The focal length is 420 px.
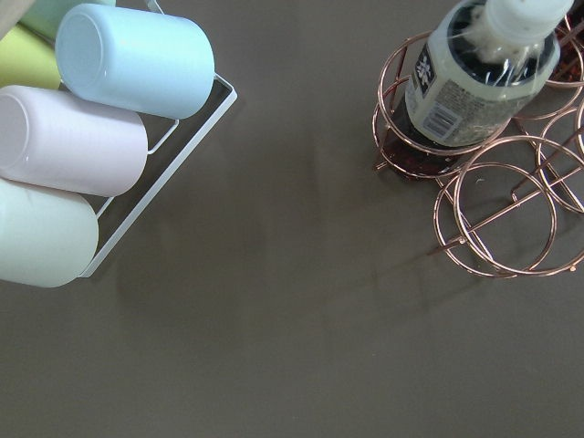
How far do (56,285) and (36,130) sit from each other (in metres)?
0.119

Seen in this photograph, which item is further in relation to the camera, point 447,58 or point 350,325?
point 350,325

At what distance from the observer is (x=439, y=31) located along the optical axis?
21.6cm

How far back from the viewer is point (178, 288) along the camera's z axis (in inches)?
15.35

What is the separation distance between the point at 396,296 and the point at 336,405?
0.106 metres

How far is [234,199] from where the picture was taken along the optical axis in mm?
398

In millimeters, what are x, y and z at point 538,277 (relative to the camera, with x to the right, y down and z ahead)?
(208, 48, 358)

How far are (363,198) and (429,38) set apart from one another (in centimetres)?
17.9

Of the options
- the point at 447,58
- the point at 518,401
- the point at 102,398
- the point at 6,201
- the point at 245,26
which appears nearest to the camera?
the point at 447,58

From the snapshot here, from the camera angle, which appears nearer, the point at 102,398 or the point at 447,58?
the point at 447,58

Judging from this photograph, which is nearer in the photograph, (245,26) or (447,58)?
(447,58)

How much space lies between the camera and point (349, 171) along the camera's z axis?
1.280ft

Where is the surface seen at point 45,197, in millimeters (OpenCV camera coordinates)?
(-163, -16, 279)

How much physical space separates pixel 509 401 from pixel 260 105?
33.9 centimetres

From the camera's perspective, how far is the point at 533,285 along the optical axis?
35.8cm

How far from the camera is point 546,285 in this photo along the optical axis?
0.357 meters

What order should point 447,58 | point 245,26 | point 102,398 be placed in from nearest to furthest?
1. point 447,58
2. point 102,398
3. point 245,26

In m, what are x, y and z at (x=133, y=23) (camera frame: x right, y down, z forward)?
(-0.100, -0.125, 0.266)

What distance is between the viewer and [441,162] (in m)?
0.321

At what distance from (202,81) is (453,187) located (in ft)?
0.758

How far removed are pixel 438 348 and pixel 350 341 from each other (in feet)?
0.241

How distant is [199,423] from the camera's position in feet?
1.212

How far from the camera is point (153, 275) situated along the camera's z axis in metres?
0.395
